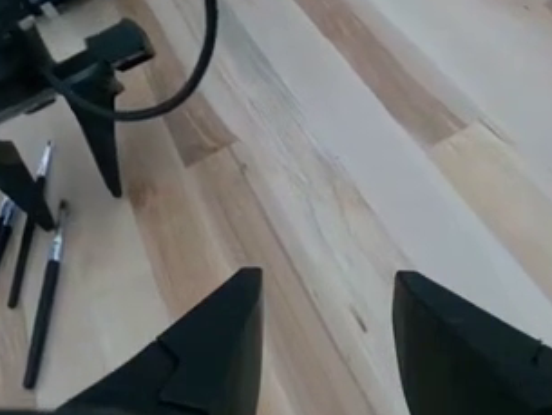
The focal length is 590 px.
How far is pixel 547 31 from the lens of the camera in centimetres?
36.4

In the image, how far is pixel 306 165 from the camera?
1.200 ft

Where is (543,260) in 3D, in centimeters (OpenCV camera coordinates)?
(13.0, 2.5, 28.7)

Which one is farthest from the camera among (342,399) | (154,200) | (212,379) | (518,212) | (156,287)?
(154,200)

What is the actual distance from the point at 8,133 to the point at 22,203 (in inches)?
4.86

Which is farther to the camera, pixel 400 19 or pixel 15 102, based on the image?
pixel 400 19

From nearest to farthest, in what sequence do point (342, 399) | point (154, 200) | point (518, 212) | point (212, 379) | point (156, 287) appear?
point (212, 379)
point (342, 399)
point (518, 212)
point (156, 287)
point (154, 200)

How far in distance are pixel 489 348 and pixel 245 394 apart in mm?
34

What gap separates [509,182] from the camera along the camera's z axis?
0.316 m

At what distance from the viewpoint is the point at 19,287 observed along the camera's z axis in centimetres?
38.5

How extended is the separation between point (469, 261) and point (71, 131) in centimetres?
31.7

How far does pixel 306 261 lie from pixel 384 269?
0.044 metres

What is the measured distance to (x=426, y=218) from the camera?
320mm

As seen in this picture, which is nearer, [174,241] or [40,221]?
[174,241]

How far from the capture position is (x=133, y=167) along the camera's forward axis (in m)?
0.414

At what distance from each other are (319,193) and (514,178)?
0.357ft

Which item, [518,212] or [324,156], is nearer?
[518,212]

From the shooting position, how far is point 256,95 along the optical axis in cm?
41.5

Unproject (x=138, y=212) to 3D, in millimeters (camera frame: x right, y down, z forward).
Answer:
(-91, 3, 389)

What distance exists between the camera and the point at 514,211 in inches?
12.05

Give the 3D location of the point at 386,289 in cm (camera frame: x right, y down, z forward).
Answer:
(5.7, 4.2, 30.5)

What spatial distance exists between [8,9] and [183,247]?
0.174m

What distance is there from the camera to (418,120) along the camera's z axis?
1.173ft
